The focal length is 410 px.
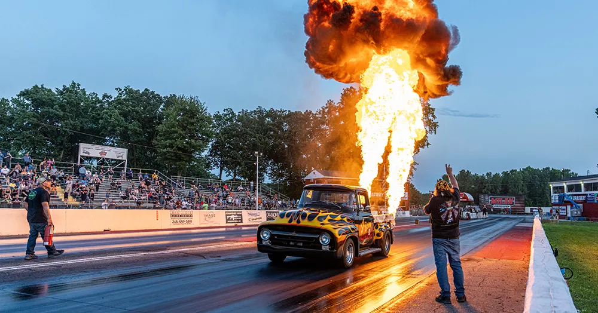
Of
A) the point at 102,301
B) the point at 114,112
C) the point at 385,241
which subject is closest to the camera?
the point at 102,301

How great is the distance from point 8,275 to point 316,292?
6075mm

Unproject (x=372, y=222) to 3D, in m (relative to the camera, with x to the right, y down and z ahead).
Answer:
(2.23, 1.99, 12.38)

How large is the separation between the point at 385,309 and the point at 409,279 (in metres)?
2.98

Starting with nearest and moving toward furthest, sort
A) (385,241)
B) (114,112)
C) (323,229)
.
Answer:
(323,229), (385,241), (114,112)

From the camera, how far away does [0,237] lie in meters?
18.1

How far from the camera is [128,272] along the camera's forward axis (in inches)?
348

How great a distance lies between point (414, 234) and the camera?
23609 mm

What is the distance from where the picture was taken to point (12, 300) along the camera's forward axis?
6133 millimetres

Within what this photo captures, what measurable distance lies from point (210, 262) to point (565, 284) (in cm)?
788

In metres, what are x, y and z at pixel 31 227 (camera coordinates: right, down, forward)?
(-6.98, 1.87, 10.73)

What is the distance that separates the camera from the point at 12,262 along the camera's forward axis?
980 centimetres

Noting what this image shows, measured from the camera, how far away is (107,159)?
168 feet

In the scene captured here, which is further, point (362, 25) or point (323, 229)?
point (362, 25)

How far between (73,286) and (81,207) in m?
23.2

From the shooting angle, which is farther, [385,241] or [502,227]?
[502,227]

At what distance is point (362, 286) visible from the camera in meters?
8.13

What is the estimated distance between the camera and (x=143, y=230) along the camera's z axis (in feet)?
82.0

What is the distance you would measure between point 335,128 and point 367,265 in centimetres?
4826

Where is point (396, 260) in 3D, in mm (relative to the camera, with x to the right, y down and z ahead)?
(2894, 3108, 12227)

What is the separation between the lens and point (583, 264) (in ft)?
39.6

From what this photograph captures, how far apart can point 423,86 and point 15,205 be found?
23359 millimetres

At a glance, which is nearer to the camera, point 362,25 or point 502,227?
point 362,25
